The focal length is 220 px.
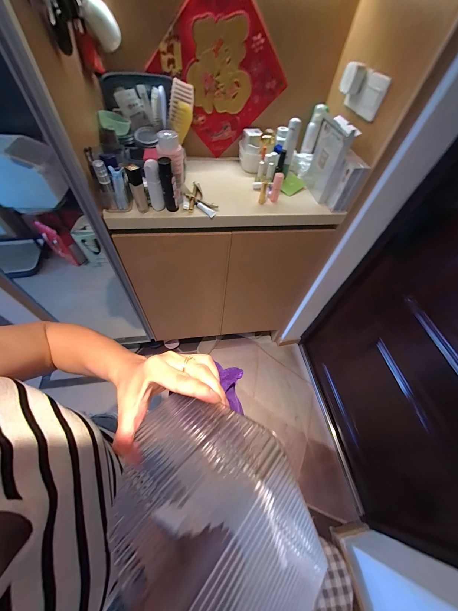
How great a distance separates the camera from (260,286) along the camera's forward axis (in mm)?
1143

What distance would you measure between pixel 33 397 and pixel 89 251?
5.682 feet

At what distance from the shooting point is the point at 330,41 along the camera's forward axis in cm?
82.9

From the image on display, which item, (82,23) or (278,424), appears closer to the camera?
(82,23)

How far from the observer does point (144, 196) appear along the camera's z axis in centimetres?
62.5

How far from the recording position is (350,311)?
3.923ft

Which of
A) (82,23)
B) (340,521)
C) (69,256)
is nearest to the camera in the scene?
(82,23)

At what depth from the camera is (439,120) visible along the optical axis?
0.512 meters

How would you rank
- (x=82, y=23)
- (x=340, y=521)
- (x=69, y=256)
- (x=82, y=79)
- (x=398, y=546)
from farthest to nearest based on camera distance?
(x=69, y=256) > (x=340, y=521) > (x=398, y=546) > (x=82, y=79) > (x=82, y=23)

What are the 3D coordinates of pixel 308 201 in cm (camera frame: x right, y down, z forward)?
(27.6, -35.9, 75.4)

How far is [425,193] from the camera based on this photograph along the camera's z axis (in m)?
0.659

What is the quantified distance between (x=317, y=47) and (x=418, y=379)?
146.8 centimetres

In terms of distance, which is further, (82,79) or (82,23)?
(82,79)

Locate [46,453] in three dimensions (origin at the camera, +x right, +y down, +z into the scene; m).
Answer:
(-0.172, 0.140, 0.206)

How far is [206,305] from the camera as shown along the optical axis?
1244mm

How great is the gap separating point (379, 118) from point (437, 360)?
1019mm

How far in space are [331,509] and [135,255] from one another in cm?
151.2

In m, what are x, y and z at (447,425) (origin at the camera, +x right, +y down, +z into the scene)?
(0.900, 0.495, 0.895)

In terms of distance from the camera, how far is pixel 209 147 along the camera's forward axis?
0.858m

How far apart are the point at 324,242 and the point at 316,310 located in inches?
19.02

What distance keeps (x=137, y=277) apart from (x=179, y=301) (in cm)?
25.8

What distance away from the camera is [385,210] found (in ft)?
2.333

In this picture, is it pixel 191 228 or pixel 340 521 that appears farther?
pixel 340 521
